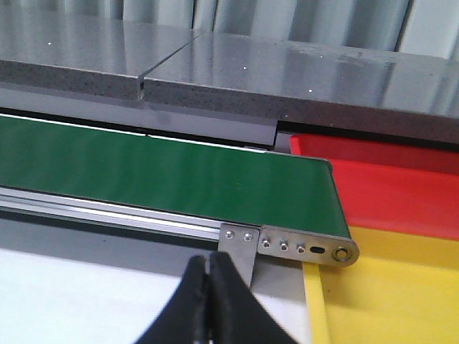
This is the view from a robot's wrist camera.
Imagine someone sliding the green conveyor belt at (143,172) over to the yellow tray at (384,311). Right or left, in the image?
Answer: Right
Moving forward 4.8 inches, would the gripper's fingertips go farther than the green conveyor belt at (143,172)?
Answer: No
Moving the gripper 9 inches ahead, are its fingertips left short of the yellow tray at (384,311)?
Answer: No
